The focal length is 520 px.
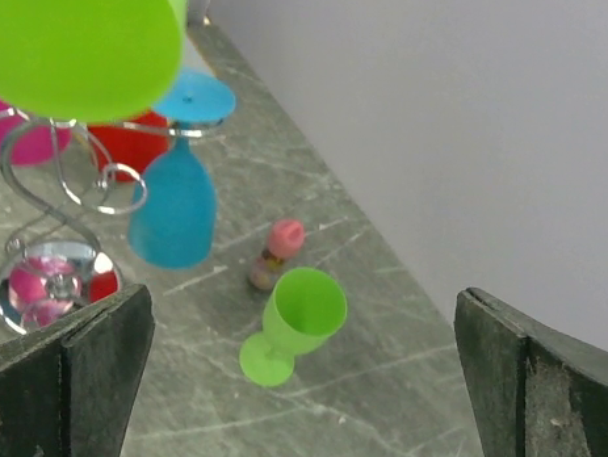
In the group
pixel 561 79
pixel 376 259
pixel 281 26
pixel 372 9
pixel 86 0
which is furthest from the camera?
pixel 281 26

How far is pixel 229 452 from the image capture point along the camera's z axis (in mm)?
593

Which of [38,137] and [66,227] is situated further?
[66,227]

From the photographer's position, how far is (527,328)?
0.107 meters

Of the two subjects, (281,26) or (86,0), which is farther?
(281,26)

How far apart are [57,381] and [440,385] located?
2.358ft

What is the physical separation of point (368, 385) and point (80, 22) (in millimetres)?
624

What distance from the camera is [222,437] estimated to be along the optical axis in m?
0.601

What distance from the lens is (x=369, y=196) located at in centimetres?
86.6

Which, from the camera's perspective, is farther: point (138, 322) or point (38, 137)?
point (38, 137)

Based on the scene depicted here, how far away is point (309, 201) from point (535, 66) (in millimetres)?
402

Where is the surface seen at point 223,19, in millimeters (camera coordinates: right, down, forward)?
(-159, -416, 1034)

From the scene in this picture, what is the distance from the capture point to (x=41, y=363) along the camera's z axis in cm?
8.9

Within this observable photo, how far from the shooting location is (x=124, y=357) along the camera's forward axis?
12.7 centimetres

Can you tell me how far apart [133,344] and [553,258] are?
24.41 inches

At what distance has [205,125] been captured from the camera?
1.310 ft

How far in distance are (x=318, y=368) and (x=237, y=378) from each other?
4.42 inches

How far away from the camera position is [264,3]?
0.923 m

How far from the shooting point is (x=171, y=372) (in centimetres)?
62.4

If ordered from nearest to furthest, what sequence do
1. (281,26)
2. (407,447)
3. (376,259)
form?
(407,447) < (376,259) < (281,26)

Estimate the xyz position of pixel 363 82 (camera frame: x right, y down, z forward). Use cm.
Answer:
(9.2, -22.6, 79.9)

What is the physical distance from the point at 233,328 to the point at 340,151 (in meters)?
0.370

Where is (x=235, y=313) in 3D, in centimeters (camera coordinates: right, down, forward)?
(-9.1, 11.4, 69.9)
